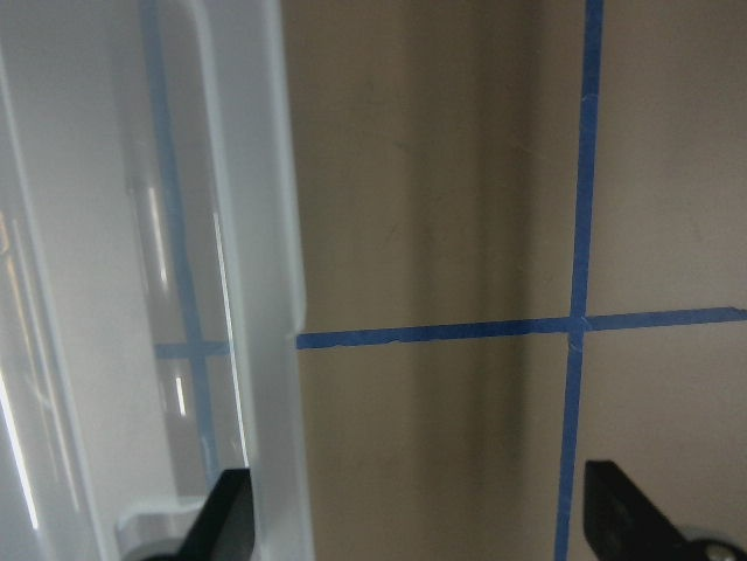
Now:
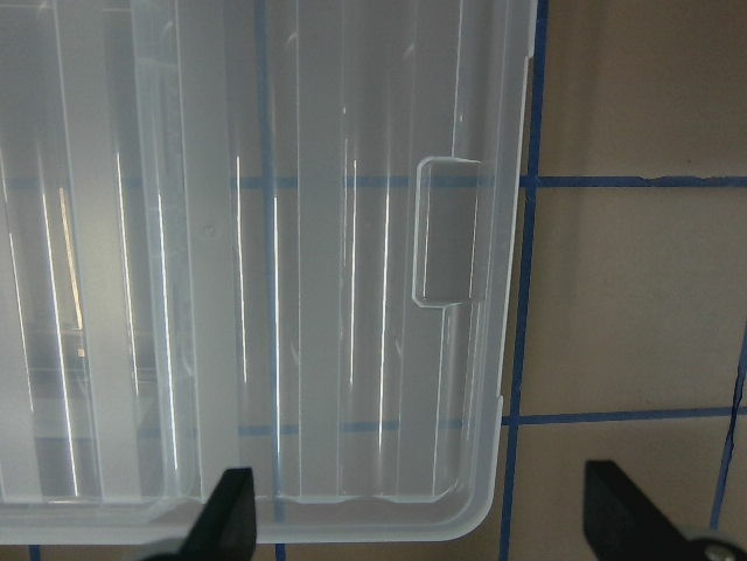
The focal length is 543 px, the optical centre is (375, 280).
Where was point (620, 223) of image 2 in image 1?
[704, 371]
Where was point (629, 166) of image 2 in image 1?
[718, 294]
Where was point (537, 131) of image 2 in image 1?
[583, 255]
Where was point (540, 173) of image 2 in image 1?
[590, 313]
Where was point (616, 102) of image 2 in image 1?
[701, 207]
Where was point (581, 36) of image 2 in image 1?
[649, 117]
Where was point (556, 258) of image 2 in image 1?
[612, 422]
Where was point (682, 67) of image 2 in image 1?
out of view
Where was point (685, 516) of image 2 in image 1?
out of view
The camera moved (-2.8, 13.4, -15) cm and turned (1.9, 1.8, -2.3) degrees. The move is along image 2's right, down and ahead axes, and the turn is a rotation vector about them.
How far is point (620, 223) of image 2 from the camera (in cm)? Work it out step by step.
Match in image 1: (704, 371)
Lens distortion: small
Without the rotation = (704, 371) rotated by (-1.9, -1.8, 2.3) degrees = (679, 400)
Disparity in y = 400 − 223 = 177 px
Pixels from centre = 400 − 280 = 120 px
Depth = (focal length × move down − pixels from centre × move ahead) ÷ disparity = (543 × 13.4 − 120 × (-15)) ÷ 177 = (7276.2 − (-1800)) ÷ 177 = 9076.2 ÷ 177 = 51.3 cm
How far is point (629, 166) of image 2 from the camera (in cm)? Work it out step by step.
Match in image 1: (718, 294)
Lens distortion: small
Without the rotation = (718, 294) rotated by (-1.9, -1.8, 2.3) degrees = (694, 325)
Disparity in y = 325 − 166 = 159 px
Pixels from centre = 325 − 280 = 45 px
Depth = (focal length × move down − pixels from centre × move ahead) ÷ disparity = (543 × 13.4 − 45 × (-15)) ÷ 159 = (7276.2 − (-675)) ÷ 159 = 7951.2 ÷ 159 = 50.0 cm
